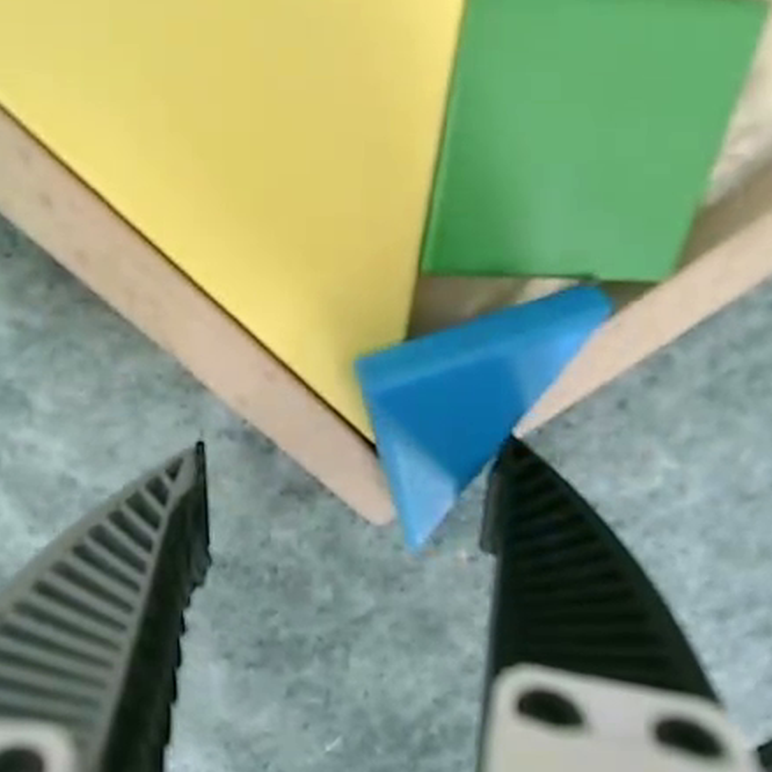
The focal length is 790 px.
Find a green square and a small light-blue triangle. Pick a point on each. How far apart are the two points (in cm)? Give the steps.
Green square: pixel (588, 120), depth ≈ 9.6 cm
Small light-blue triangle: pixel (465, 400), depth ≈ 10.9 cm
Difference across the image ≈ 3.7 cm
Depth difference = 10.9 − 9.6 = 1.3 cm
Total distance = √(difference across the image² + depth difference²) = √(3.7² + 1.3²) = 3.9 cm
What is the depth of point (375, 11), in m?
0.09
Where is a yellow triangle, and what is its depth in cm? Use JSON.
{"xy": [185, 111], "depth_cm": 9.4}
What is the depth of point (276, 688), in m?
0.17
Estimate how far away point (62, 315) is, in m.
0.12
